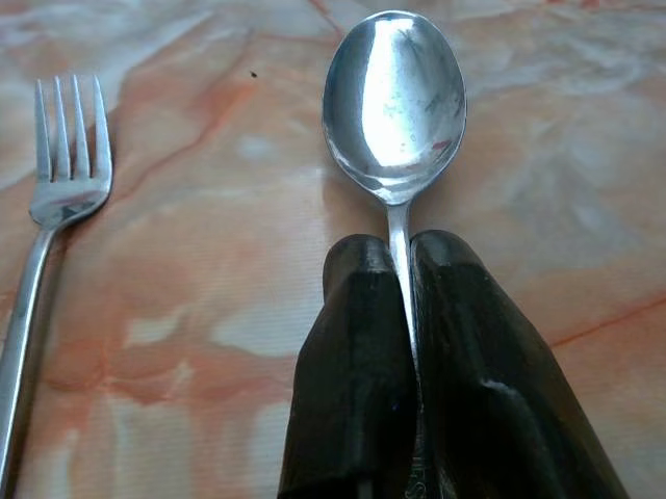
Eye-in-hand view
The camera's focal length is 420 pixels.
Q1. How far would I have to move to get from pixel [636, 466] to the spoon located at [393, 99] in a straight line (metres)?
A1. 0.105 metres

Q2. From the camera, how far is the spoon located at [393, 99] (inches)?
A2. 4.7 inches

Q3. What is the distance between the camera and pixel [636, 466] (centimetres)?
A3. 8.9 centimetres

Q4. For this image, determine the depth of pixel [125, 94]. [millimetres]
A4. 159 millimetres

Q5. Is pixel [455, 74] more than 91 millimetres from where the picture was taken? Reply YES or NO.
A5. YES

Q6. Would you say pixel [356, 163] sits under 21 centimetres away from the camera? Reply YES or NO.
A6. YES

